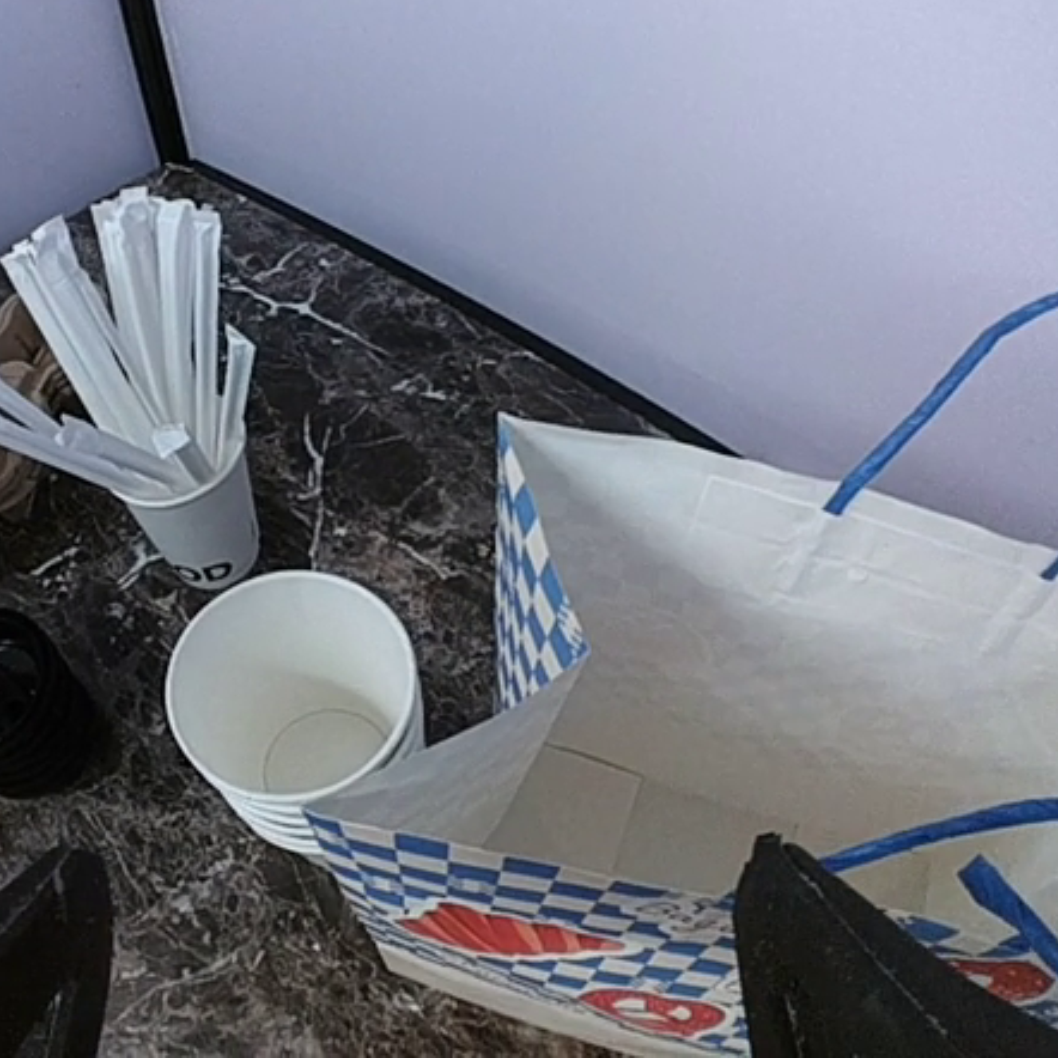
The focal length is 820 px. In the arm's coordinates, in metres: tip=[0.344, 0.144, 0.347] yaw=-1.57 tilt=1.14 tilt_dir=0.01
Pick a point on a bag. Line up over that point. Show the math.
Bag: pixel (827, 628)
Spot straight below the gripper: (438, 1017)
Error right in the picture ≈ 0.129 m
Error up in the picture ≈ 0.099 m
Picture right, in the arm's axes = (cos(yaw), sin(yaw)) = (cos(-1.57), sin(-1.57)) = (0.001, -1.000)
Picture up, in the arm's axes = (-sin(yaw), cos(yaw)) = (1.000, 0.001)
Move = error right · picture right + error up · picture up = 0.129 · (0.001, -1.000) + 0.099 · (1.000, 0.001) = (0.099, -0.129) m
Target = tip + move = (0.344, 0.144) + (0.099, -0.129) = (0.443, 0.015) m
Length of the move = √(0.099² + (-0.129)²) = 0.163 m
Already lined up (within 0.02 m)? 0.163 ≥ 0.02, so no
